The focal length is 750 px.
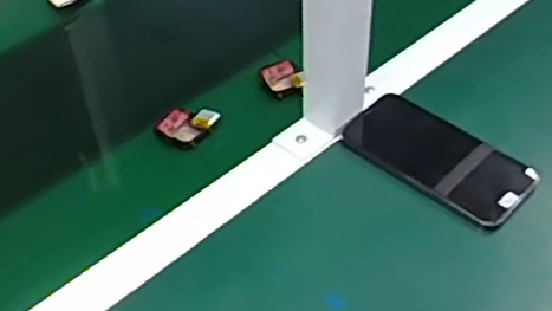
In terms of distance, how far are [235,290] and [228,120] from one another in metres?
0.171

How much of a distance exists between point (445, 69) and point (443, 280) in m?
0.258

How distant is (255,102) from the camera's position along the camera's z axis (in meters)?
0.690

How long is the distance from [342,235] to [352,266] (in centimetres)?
2.7

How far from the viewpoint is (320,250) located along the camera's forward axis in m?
0.580

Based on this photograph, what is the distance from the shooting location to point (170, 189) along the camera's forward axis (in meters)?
0.632

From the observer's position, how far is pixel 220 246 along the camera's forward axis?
58.1 centimetres

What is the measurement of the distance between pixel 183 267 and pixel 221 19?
1.547 feet

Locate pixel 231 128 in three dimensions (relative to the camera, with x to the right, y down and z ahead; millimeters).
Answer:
(-40, -24, 662)

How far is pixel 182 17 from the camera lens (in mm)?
962

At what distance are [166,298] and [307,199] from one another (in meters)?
0.140

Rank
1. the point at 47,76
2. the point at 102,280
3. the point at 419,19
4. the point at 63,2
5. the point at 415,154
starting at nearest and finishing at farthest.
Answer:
the point at 102,280
the point at 415,154
the point at 63,2
the point at 419,19
the point at 47,76

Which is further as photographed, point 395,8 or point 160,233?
point 395,8

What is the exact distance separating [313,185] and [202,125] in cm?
11.8

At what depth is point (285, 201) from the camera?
60.9cm

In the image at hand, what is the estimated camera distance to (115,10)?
0.940m

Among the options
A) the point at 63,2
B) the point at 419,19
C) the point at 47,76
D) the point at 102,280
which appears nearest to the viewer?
the point at 102,280

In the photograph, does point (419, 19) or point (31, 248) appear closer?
point (31, 248)

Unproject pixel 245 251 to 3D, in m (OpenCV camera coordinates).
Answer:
(-0.024, 0.075, 0.580)

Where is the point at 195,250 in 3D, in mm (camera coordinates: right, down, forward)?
(-63, 74, 578)

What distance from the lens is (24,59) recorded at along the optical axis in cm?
116.1

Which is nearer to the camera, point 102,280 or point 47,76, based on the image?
point 102,280

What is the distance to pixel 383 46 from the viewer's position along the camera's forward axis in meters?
0.957
